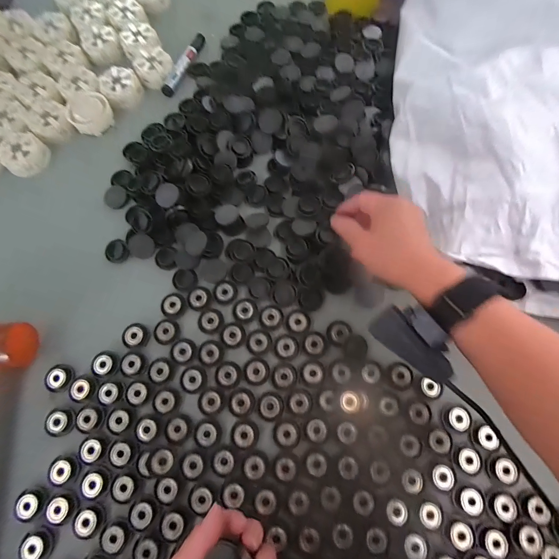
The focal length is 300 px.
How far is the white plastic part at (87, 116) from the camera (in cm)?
46.5
